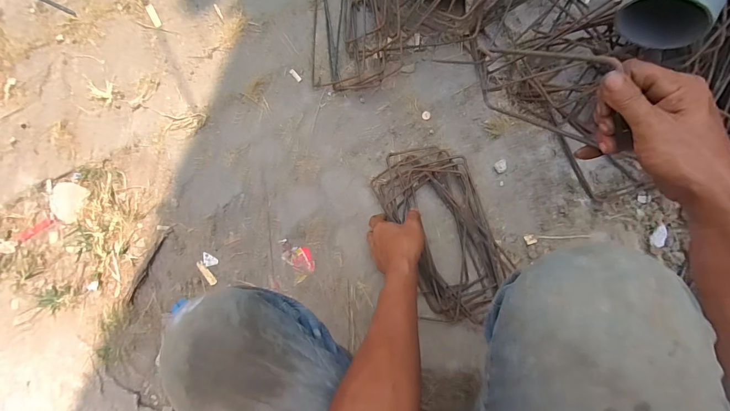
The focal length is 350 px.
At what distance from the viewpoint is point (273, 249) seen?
2.188 ft

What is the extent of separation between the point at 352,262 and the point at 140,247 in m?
0.441

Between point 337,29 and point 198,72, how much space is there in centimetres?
30.2

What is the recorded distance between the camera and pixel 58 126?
2.428ft

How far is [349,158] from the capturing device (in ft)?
2.161

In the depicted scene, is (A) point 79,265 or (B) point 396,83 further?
(A) point 79,265

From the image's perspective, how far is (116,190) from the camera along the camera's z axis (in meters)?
0.730

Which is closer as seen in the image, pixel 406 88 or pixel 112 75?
pixel 406 88

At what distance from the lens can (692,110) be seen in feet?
0.918

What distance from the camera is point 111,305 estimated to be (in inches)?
27.98

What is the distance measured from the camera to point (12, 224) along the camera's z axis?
2.460 ft

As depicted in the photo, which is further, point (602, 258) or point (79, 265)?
point (79, 265)

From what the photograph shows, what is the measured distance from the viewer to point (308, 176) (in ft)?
2.172

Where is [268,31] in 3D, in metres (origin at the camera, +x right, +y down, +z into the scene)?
(-0.191, -0.345, 0.700)

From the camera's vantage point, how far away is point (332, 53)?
67.3 cm

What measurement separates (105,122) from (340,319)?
0.630 m

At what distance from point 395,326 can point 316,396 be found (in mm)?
106

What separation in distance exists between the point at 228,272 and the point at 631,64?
0.673 metres

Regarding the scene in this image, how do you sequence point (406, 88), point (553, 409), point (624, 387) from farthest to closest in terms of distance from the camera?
point (406, 88) > point (553, 409) > point (624, 387)

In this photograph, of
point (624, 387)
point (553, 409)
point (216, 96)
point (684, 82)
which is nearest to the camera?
point (624, 387)

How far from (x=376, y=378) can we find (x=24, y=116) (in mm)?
919

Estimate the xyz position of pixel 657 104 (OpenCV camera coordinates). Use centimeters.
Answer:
(24.9, -8.6, 30.1)

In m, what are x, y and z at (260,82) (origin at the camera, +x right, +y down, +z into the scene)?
(-0.206, -0.244, 0.700)
